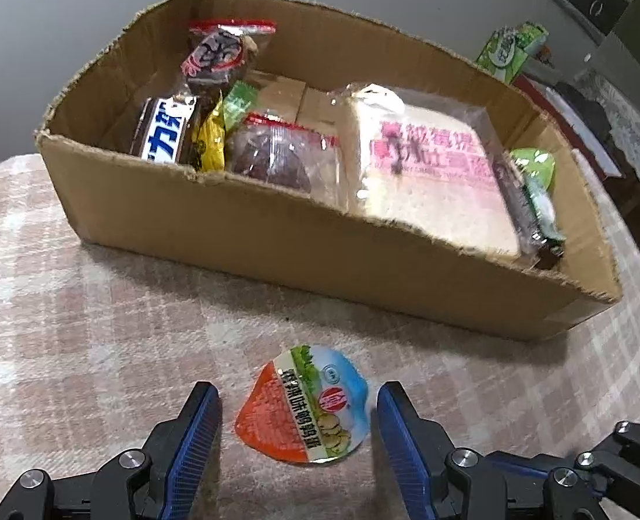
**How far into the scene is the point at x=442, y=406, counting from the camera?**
14.5 centimeters or so.

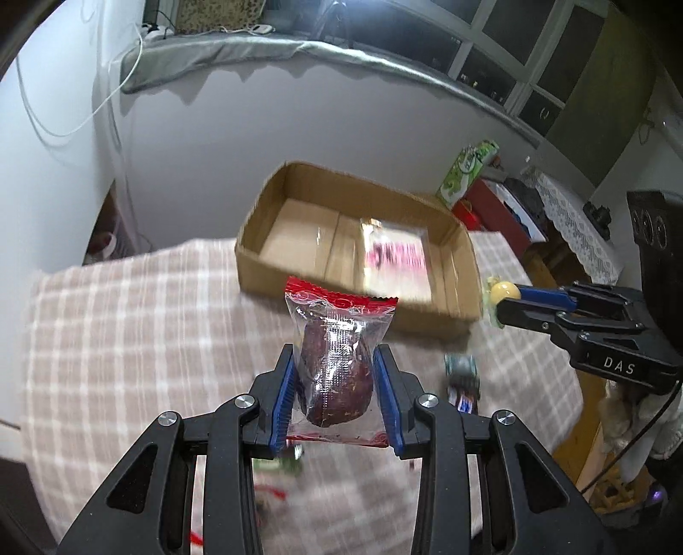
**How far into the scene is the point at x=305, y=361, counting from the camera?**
10.3 centimeters or so.

